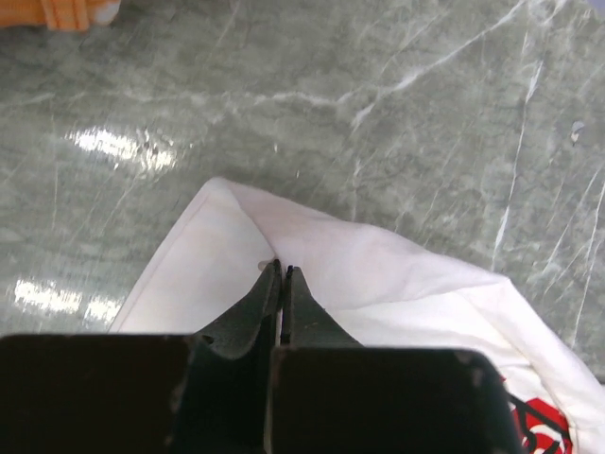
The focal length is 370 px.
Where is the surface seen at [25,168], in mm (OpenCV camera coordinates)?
(-142, -31, 188)

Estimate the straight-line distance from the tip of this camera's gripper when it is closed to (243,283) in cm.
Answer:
8.6

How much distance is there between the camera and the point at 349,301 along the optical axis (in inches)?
9.16

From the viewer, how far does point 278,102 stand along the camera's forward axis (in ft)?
0.724

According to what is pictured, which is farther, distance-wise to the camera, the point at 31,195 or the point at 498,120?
the point at 498,120

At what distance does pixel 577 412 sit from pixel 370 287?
24.1 cm

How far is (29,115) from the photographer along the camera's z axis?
0.608ft

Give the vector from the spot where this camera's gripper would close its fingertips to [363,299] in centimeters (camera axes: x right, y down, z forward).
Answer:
(4.5, 2.7, 8.6)

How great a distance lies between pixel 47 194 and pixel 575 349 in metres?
0.417

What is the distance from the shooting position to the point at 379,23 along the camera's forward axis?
0.232 meters

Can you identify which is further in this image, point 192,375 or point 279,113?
point 279,113

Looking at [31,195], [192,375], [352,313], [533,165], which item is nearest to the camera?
[192,375]

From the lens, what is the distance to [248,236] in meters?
0.226

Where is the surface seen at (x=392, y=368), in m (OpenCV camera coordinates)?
(0.008, 0.012, 0.032)

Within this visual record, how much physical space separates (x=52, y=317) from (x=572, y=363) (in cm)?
37.3

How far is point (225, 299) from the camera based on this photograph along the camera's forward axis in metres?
0.227

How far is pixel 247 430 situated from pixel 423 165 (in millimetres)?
226

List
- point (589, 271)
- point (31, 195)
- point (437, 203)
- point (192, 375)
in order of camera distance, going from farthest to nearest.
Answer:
point (589, 271)
point (437, 203)
point (31, 195)
point (192, 375)

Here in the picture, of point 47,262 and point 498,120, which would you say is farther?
point 498,120

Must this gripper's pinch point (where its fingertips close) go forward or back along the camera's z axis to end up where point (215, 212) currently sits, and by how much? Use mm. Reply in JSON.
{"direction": "forward", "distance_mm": 69}

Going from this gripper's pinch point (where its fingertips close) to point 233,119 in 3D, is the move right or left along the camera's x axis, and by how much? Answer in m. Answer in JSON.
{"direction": "left", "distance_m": 0.033}

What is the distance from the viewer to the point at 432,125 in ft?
0.830

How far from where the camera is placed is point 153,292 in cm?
21.4

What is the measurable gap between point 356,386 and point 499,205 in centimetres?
28.9

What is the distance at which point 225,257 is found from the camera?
22.3cm

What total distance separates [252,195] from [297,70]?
80mm

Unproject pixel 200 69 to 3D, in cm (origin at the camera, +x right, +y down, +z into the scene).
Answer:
(-5.6, -8.9, 20.6)
